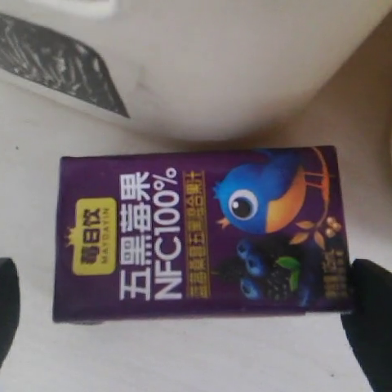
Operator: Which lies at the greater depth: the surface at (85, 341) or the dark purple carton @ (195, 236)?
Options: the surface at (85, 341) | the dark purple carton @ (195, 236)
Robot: the surface at (85, 341)
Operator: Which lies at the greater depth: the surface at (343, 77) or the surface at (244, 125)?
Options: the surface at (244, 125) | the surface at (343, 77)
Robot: the surface at (343, 77)
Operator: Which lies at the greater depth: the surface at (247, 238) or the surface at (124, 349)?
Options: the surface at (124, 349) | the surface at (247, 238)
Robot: the surface at (124, 349)
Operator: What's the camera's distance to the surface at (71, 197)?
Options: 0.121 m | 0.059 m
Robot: 0.121 m
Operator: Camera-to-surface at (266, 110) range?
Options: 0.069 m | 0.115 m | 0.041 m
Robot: 0.115 m
